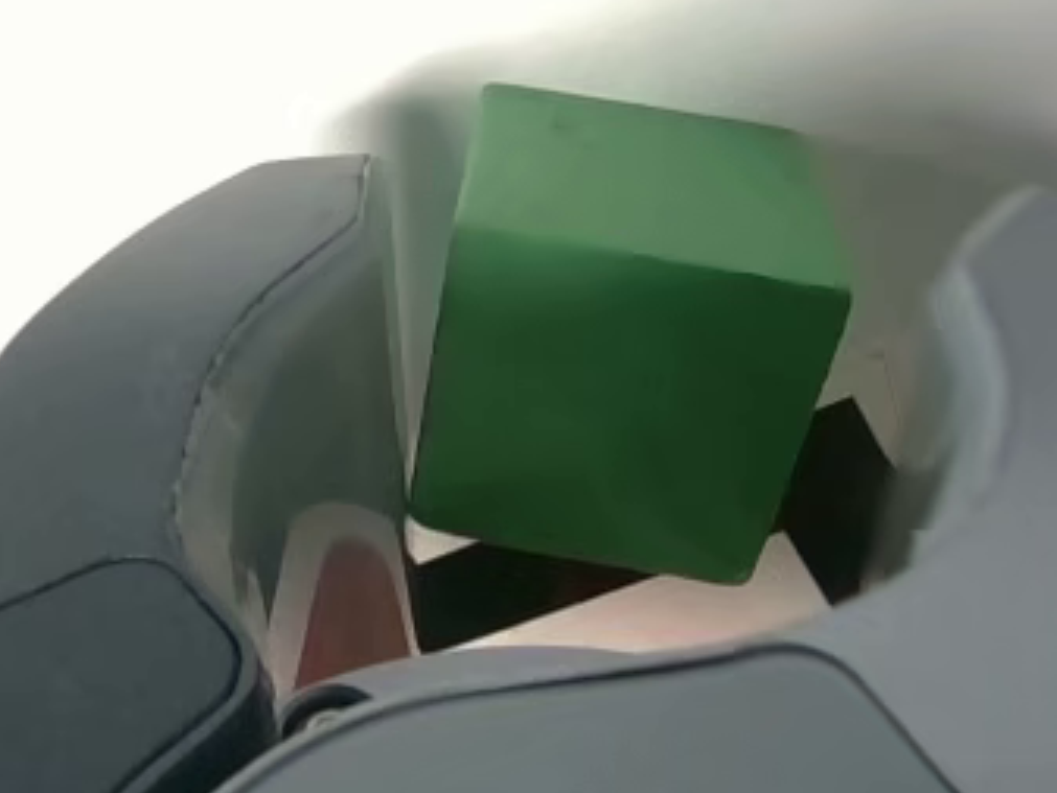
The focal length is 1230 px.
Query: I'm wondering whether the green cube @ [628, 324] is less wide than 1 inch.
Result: No.
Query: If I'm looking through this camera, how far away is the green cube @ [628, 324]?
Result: Somewhere near 0.117 meters.
